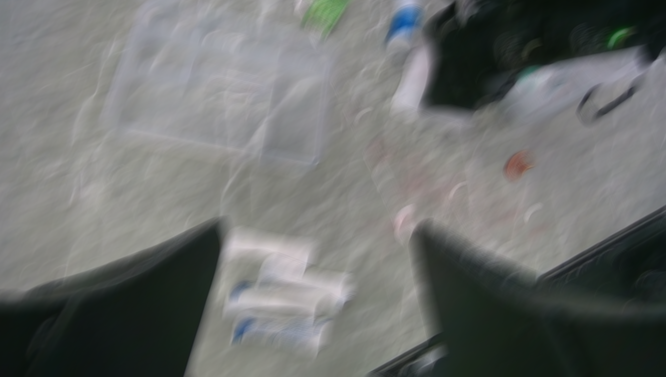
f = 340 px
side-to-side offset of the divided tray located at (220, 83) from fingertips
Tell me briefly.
5 inches left, more or less.
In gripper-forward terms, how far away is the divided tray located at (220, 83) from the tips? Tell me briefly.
Around 9 inches forward.
